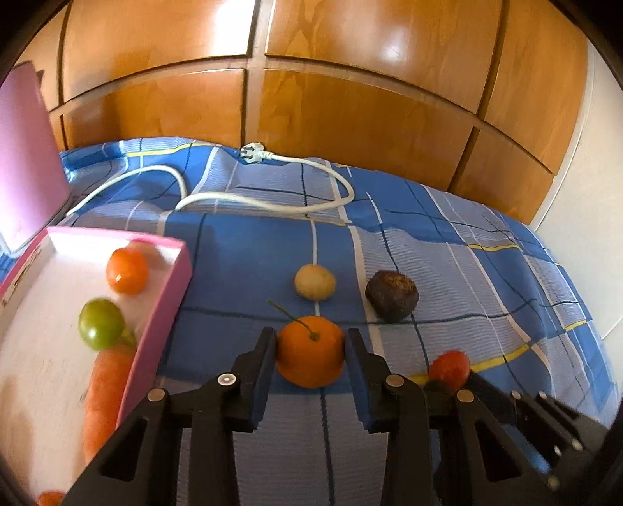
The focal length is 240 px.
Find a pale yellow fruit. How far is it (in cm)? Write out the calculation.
Location: (314, 281)
Edges: (296, 273), (333, 292)
Size in pixels = sqrt((333 - 296)^2 + (292 - 273)^2) = 42 px
Actual size ≈ 2.8 cm
Depth = focal length * actual size / size in pixels = 240 * 2.8 / 42 = 16.0 cm
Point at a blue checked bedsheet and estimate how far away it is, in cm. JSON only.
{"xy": [496, 297], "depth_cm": 20.5}
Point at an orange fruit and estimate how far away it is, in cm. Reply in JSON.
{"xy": [310, 362], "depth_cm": 11.0}
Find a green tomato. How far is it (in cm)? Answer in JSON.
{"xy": [107, 318], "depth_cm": 9.6}
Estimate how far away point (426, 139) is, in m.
0.326
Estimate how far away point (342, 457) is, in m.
0.098
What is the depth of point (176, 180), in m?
0.258
